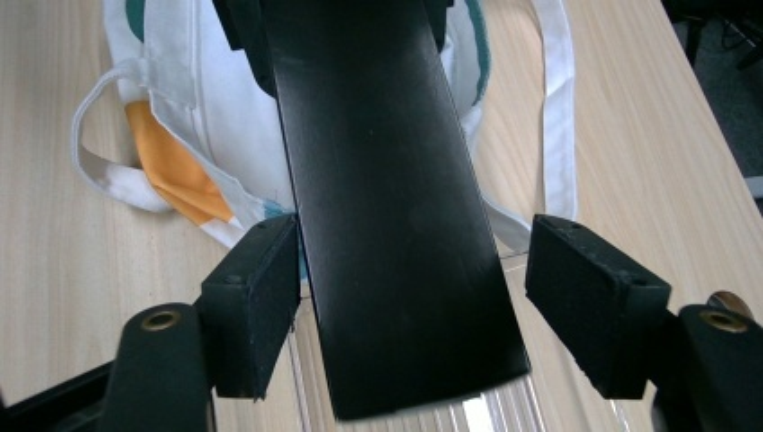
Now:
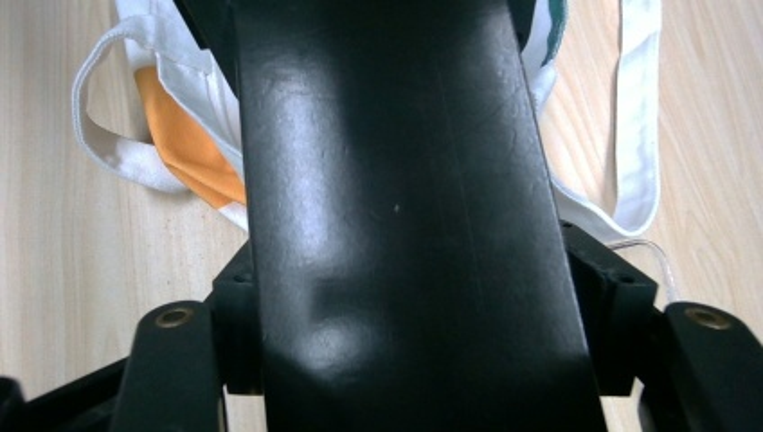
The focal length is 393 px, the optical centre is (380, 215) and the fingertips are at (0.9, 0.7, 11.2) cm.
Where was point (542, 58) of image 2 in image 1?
[473, 99]
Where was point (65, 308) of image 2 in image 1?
[49, 320]
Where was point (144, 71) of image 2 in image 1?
[135, 105]
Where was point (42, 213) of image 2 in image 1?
[28, 231]
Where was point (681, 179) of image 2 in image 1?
[597, 198]
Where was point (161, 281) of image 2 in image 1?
[143, 293]
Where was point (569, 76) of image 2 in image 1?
[504, 113]
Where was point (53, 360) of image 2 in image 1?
[35, 370]
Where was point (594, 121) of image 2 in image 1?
[526, 151]
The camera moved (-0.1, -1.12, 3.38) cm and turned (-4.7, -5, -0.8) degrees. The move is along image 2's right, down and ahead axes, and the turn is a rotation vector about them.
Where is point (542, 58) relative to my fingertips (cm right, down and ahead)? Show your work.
Match in image 1: (473, 99)
Lens distortion: small
With the camera's turn undone = (473, 99) rotated by (4.7, 5, 0.8) degrees = (515, 61)
Disparity in x = 515 - 542 = -27 px
Pixels from centre = 515 - 380 = 135 px
Depth = (focal length * move right - pixels from centre * move ahead) / disparity = (393 * (-0.1) - 135 * 3.38) / (-27) = (-39.3 - 456.3) / (-27) = -495.6 / (-27) = 18.4 cm
Right of the camera = (x - centre x) * depth / focal length = (542 - 380) * 18.4 / 393 = 7.6 cm
Down from the camera = (y - centre y) * depth / focal length = (58 - 215) * 18.4 / 393 = -7.4 cm
Offset = (right, down, depth) - fingertips = (7.6, -7.4, 18.4) - (0.9, 0.7, 11.2) = (6.7, -8.1, 7.2) cm
Between the fingers? no
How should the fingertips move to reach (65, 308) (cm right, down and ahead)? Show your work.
Match in image 1: (49, 320)
Lens distortion: small
With the camera's turn undone = (49, 320) rotated by (4.7, 5, 0.8) degrees = (108, 277)
Disparity in x = 108 - 65 = 43 px
Pixels from centre = 108 - 380 = -272 px
Depth = (focal length * move right - pixels from centre * move ahead) / disparity = (393 * (-0.1) - (-272) * 3.38) / 43 = (-39.3 - (-919.36)) / 43 = 880.06 / 43 = 20.5 cm
Right of the camera: about -16.6 cm
Down from the camera: about 4.9 cm
Offset = (right, down, depth) - fingertips = (-16.6, 4.9, 20.5) - (0.9, 0.7, 11.2) = (-17.5, 4.2, 9.3) cm
Between the fingers? no
